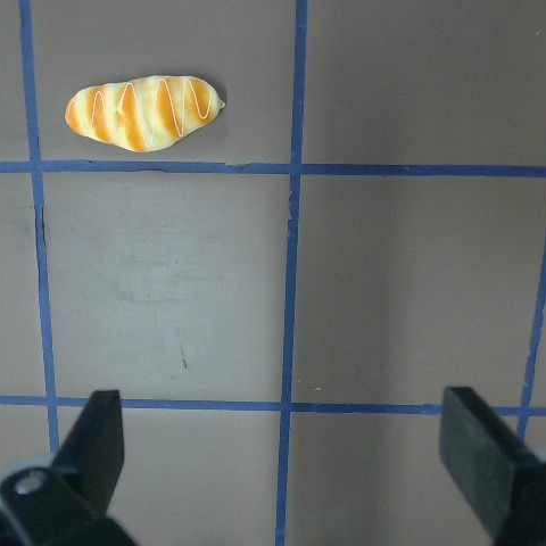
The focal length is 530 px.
object width the yellow-orange striped bread roll - 5.8 centimetres.
the yellow-orange striped bread roll actual length - 13.4 centimetres.
the yellow-orange striped bread roll depth estimate - 44.4 centimetres.
